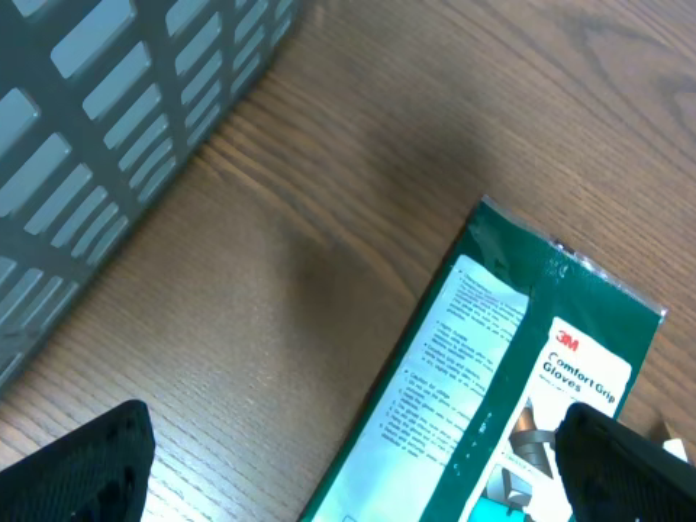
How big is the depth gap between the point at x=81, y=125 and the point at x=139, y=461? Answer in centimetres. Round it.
About 5 cm
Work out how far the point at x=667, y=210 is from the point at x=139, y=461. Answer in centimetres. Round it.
About 37 cm
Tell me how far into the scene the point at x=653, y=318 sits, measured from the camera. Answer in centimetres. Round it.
About 30 cm
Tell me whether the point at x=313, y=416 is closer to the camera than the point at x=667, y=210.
Yep
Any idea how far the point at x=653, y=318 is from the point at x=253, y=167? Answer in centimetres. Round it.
About 27 cm
